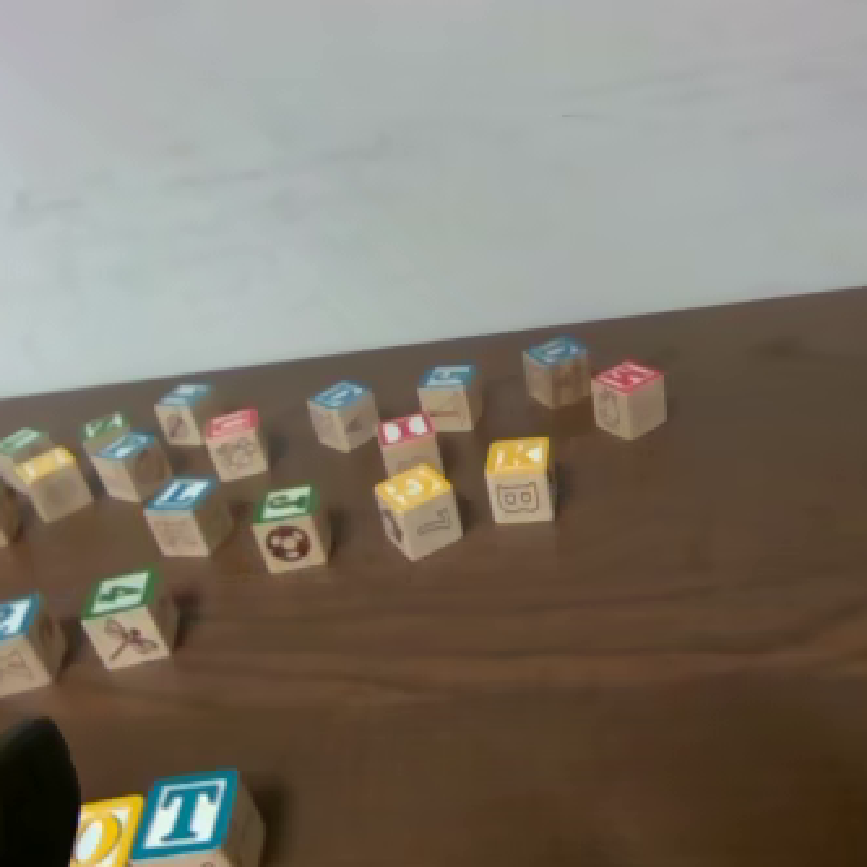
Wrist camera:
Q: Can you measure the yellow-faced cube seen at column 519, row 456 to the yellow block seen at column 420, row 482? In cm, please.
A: 5.0 centimetres.
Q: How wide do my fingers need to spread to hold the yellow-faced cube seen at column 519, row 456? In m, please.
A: 0.031 metres.
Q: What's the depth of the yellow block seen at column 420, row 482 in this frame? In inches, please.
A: 16.2 inches.
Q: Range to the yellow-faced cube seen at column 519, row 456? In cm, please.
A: 41.4 centimetres.
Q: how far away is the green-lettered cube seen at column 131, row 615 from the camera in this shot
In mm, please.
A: 365 millimetres.
